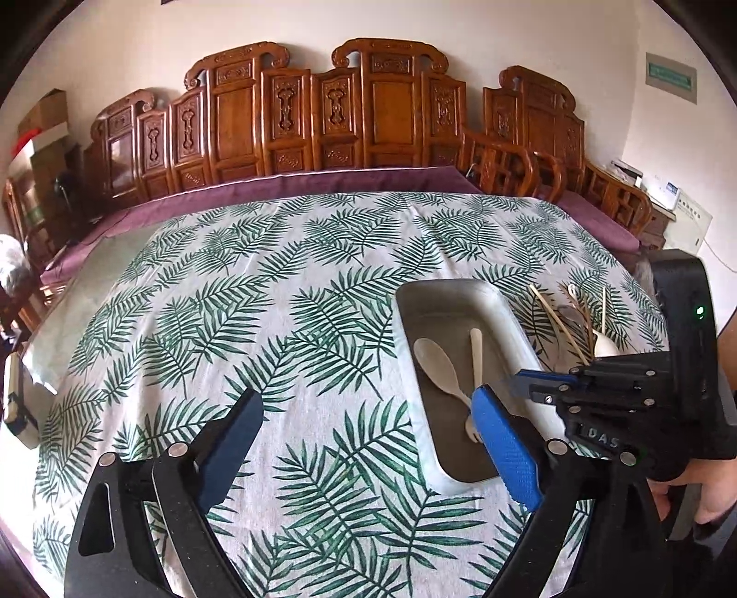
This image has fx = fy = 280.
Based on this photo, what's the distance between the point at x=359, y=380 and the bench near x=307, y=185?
90.1 centimeters
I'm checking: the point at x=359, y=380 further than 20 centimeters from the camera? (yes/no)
yes
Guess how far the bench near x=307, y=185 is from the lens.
96.0 centimeters
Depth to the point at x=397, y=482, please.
20.3 centimeters
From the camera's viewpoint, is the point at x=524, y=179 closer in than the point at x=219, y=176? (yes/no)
yes
